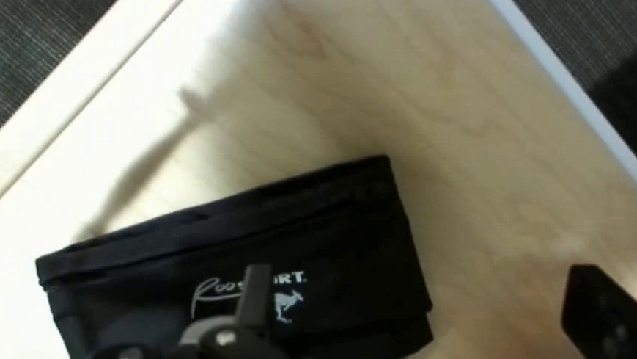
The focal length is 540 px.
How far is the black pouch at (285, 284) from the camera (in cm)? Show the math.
Physical size ≈ 16.3 cm
Edges: (67, 347), (414, 248)
Apparent size = √((414 − 67)² + (347 − 248)²) = 361 px
Depth = focal length × physical size ÷ apparent size = 540 × 16.3 ÷ 361 = 24.4 cm
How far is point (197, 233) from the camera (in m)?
0.25
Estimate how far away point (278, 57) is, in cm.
24.8
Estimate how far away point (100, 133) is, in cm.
24.6
